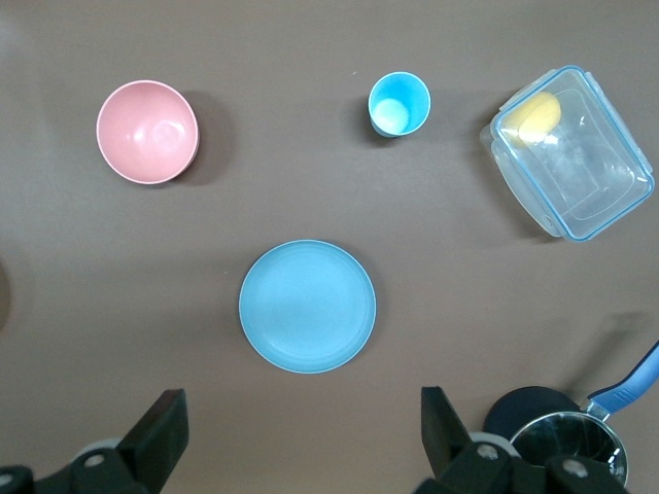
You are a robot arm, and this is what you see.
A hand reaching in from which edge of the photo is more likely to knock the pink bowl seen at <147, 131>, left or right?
left
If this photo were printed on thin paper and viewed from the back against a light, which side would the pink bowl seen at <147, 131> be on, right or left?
right
